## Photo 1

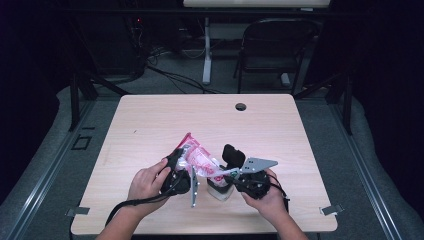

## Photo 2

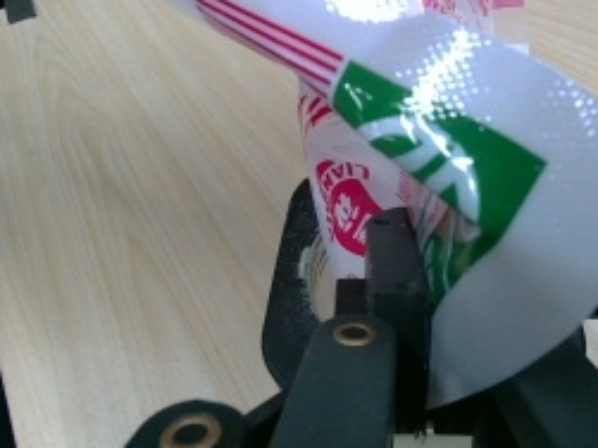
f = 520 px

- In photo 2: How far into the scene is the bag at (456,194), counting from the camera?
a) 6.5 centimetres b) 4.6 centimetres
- a
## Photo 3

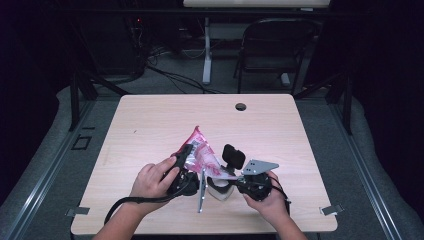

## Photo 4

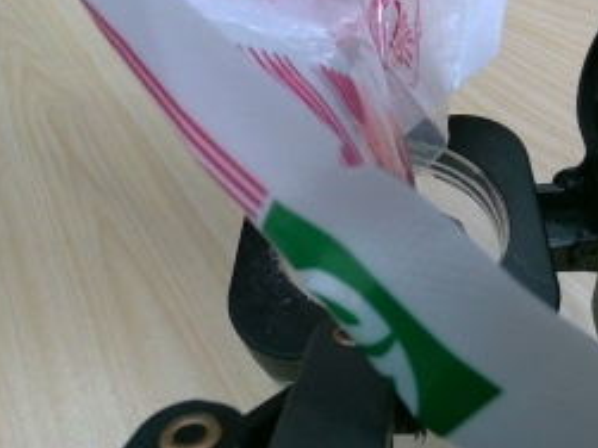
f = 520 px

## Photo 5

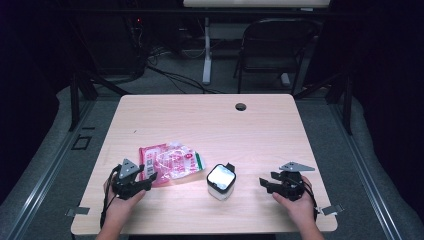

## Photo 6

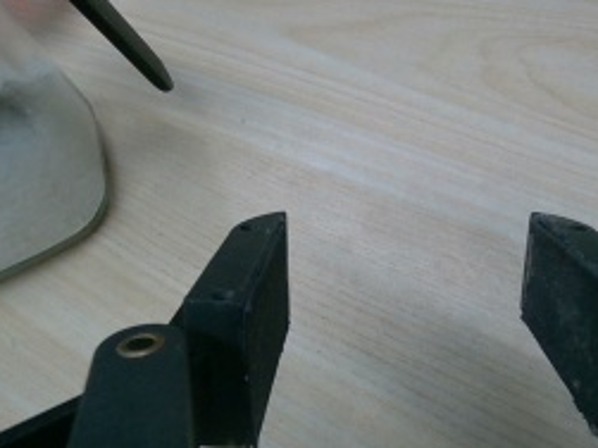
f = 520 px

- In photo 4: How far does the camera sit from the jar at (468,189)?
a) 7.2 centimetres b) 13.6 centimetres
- b
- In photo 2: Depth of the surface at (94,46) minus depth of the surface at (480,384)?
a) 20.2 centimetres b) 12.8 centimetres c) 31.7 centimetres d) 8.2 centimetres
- c
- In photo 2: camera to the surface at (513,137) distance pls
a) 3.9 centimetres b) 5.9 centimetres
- b
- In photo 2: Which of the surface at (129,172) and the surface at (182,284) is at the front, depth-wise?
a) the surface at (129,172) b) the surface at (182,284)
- b
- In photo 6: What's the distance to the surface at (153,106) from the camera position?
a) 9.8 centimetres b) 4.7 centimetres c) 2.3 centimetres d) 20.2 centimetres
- d
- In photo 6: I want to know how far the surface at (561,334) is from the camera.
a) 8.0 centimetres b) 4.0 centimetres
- a
